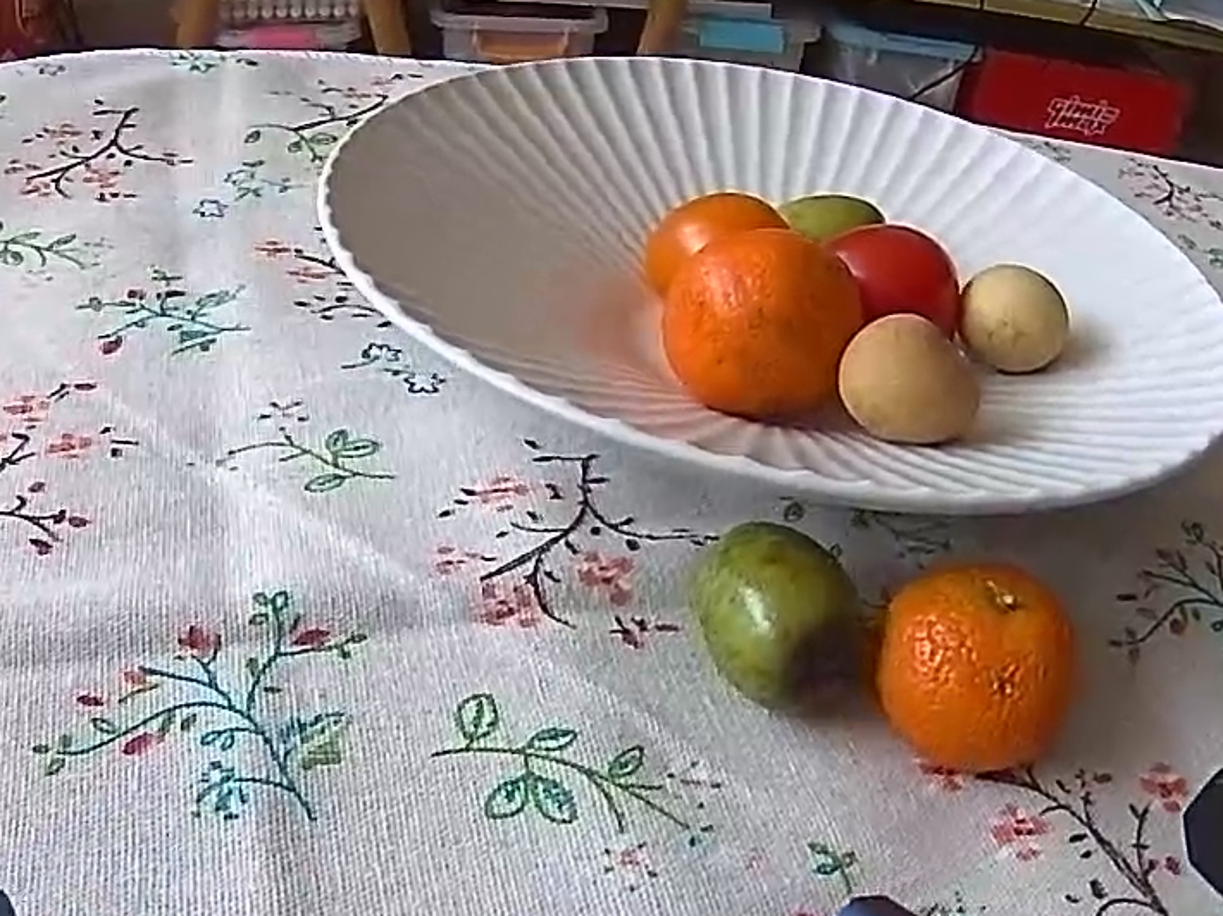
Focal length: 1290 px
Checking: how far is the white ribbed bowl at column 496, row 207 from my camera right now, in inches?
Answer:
approx. 11.6 inches
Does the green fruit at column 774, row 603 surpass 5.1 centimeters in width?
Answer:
no
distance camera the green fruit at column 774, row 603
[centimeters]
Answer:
approx. 20.2 centimeters
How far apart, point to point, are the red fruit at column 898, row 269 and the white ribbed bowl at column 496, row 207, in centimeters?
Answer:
approx. 9.5 centimeters
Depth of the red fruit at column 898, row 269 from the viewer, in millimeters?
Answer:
approx. 262 millimeters
